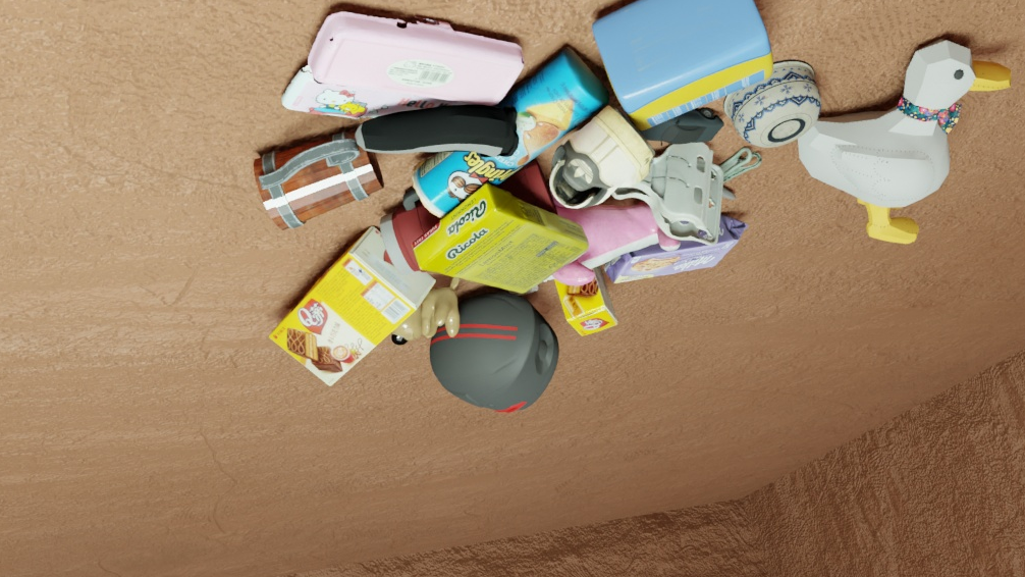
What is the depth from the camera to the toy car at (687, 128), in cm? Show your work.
Edge pixels: (647, 140), (715, 112)
Real span parallel to the image plane ≈ 8.8 cm
Apparent span = √((715 - 647)² + (140 - 112)²) = 74 px
Focal length ≈ 930 px
Depth = focal length · real span / apparent span = 930 · 8.8 / 74 = 110.6 cm
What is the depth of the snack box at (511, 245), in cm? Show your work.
Edge pixels: (439, 220), (583, 254)
Real span parallel to the image plane ≈ 16.8 cm
Apparent span = √((583 - 439)² + (254 - 220)²) = 148 px
Depth = focal length · real span / apparent span = 930 · 16.8 / 148 = 105.6 cm
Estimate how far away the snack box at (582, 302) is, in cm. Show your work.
Edge pixels: (596, 270), (613, 326)
Real span parallel to the image plane ≈ 8.6 cm
Apparent span = √((613 - 596)² + (326 - 270)²) = 59 px
Depth = focal length · real span / apparent span = 930 · 8.6 / 59 = 135.6 cm
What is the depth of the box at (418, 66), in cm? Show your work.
Edge pixels: (306, 60), (517, 80)
Real span parallel to the image plane ≈ 20.4 cm
Apparent span = √((517 - 306)² + (80 - 60)²) = 212 px
Depth = focal length · real span / apparent span = 930 · 20.4 / 212 = 89.5 cm
